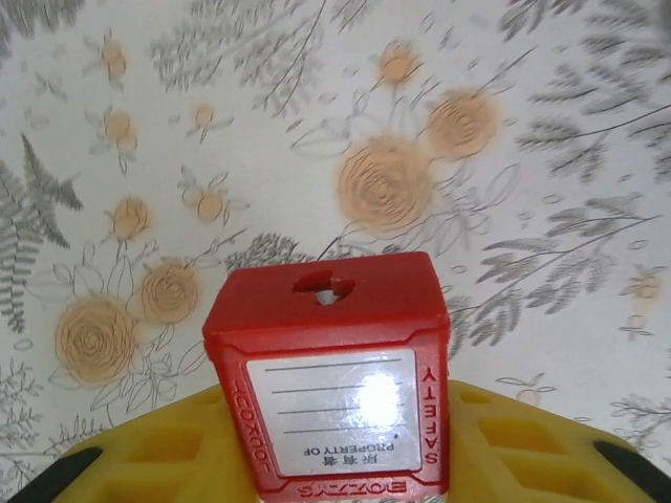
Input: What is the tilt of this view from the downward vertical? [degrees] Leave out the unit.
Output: 8
